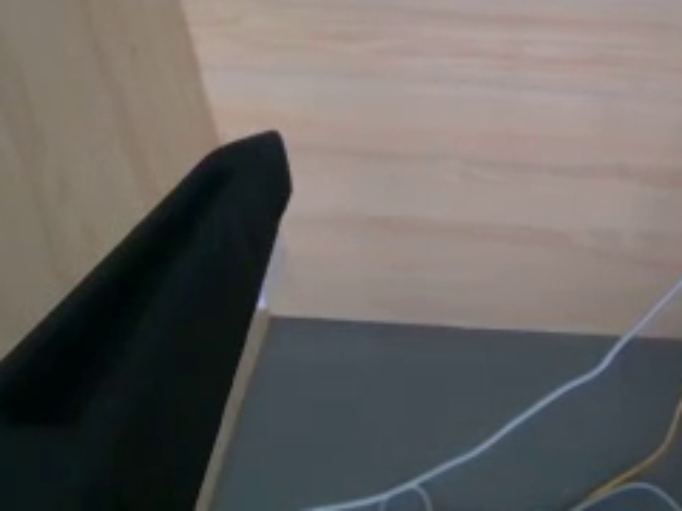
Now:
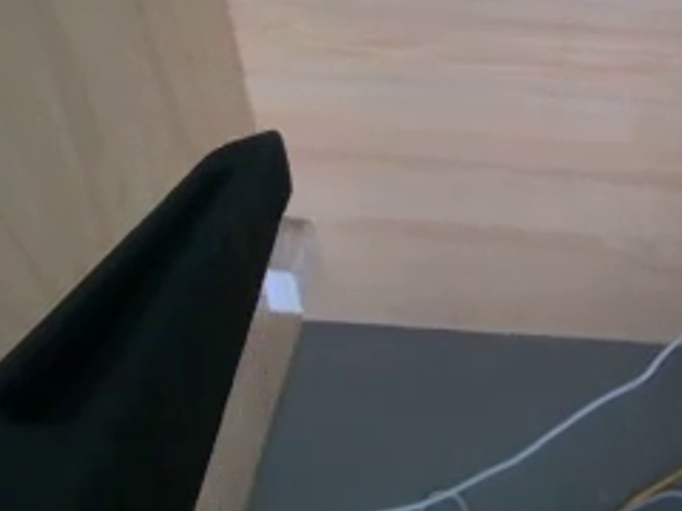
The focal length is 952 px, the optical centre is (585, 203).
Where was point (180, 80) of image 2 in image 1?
[127, 75]
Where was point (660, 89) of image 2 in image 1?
[613, 81]
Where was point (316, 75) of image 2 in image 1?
[271, 69]
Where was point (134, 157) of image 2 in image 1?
[77, 151]
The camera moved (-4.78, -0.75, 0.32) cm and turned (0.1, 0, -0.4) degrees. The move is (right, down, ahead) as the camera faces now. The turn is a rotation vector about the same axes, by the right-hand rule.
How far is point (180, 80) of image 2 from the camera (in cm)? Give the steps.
In image 1: (127, 75)
Lens distortion: small
Without the rotation = (127, 75) rotated by (-0.1, 0, 0.4) degrees = (128, 73)
Disparity in x = 128 - 180 = -52 px
Pixels from centre = 128 - 585 = -457 px
Depth = (focal length * move right - pixels from centre * move ahead) / disparity = (952 * (-4.78) - (-457) * 0.32) / (-52) = (-4550.56 - (-146.24)) / (-52) = -4404.32 / (-52) = 84.7 cm
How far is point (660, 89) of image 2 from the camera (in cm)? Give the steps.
In image 1: (613, 81)
Lens distortion: small
Without the rotation = (613, 81) rotated by (-0.1, 0, 0.4) degrees = (614, 83)
Disparity in x = 614 - 660 = -46 px
Pixels from centre = 614 - 585 = 29 px
Depth = (focal length * move right - pixels from centre * move ahead) / disparity = (952 * (-4.78) - 29 * 0.32) / (-46) = (-4550.56 - 9.28) / (-46) = -4559.84 / (-46) = 99.1 cm
